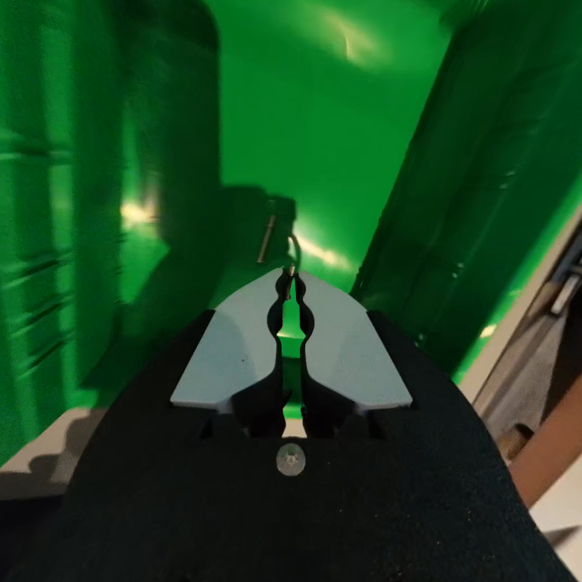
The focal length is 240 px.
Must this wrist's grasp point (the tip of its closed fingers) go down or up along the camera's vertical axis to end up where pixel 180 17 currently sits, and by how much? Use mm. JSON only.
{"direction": "up", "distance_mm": 135}

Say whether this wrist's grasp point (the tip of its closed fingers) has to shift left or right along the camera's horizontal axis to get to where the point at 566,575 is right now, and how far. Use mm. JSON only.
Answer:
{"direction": "right", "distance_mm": 43}

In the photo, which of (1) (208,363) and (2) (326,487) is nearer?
(2) (326,487)

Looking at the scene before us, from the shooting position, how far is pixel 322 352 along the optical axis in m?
0.077

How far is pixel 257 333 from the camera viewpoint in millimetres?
84

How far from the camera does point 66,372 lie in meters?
0.140

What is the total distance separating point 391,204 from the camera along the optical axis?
0.611ft

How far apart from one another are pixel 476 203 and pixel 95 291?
22.3 centimetres

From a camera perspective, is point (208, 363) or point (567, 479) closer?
point (208, 363)

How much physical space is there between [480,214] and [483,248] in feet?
0.061

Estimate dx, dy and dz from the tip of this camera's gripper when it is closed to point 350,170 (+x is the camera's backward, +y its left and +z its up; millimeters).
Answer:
(-31, -42, 76)

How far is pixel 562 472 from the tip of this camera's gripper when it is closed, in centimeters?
32.4

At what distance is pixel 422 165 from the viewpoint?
166mm

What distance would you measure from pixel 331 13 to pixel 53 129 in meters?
0.155

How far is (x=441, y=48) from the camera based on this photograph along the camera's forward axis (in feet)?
0.501

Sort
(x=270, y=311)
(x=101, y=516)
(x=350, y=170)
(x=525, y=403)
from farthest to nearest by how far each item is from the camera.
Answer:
(x=525, y=403), (x=350, y=170), (x=270, y=311), (x=101, y=516)

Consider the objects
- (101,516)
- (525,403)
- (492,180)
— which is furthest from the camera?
(525,403)

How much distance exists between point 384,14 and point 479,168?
107 mm

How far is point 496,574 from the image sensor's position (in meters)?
0.036

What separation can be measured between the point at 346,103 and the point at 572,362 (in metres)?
0.317

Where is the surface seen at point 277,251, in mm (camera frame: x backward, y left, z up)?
(-189, 11, 31)

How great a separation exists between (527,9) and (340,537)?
22.0 centimetres

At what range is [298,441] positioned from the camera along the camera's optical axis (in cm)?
5.1

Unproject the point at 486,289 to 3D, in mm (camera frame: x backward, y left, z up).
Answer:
(-117, -94, 1)

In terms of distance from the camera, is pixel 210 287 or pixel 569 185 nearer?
pixel 569 185

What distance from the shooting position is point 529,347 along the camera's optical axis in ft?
0.925

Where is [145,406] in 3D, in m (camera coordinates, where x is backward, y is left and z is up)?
(-0.062, 0.037, -0.029)
